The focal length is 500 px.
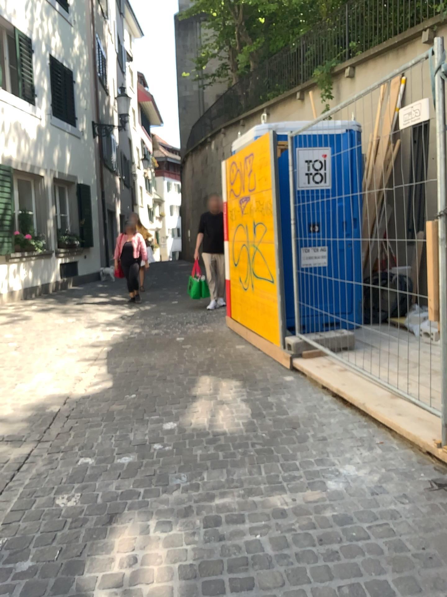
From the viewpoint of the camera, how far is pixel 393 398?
321 centimetres

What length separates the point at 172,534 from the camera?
219cm

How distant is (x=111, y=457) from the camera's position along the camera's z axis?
298 centimetres

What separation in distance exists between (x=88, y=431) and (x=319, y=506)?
5.62ft

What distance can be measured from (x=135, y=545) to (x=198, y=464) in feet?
2.48

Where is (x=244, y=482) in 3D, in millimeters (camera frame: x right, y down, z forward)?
(103, 958, 2592)

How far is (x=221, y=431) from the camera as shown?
3271 millimetres

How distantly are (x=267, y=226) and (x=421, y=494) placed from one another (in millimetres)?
3012

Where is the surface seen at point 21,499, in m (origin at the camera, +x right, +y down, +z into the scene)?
(-1.04, 1.03, 2.56)

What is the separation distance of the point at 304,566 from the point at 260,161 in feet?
12.0

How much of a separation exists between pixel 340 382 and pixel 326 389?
20 cm

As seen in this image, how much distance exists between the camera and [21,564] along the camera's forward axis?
2061mm

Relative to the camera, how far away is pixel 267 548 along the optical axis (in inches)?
80.8

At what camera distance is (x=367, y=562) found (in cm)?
194

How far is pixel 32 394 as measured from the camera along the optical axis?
4207 millimetres

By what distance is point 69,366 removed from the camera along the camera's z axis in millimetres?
4992

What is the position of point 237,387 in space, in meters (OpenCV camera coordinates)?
(0.11, 0.74, 4.14)
